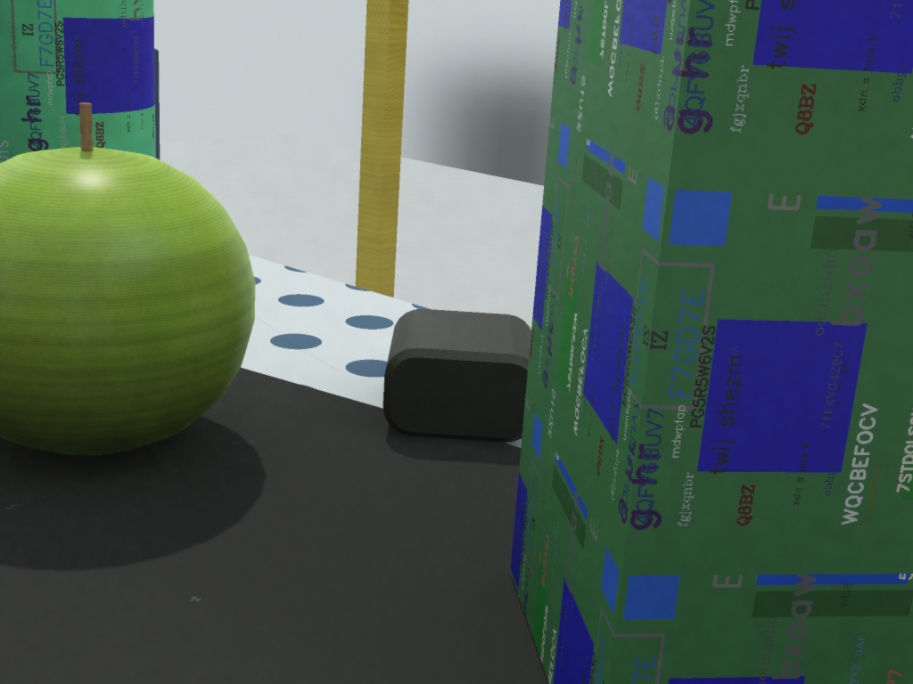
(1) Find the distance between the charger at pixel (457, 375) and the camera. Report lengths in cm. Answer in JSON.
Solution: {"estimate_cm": 28.6}
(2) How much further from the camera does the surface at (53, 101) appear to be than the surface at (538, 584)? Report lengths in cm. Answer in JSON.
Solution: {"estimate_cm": 15.0}
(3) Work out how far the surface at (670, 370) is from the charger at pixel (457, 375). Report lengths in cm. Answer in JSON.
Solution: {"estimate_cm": 14.3}
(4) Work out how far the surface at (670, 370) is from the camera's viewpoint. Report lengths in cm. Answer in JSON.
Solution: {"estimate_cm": 14.6}
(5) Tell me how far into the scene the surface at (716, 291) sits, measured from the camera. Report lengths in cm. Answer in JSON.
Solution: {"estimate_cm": 14.4}
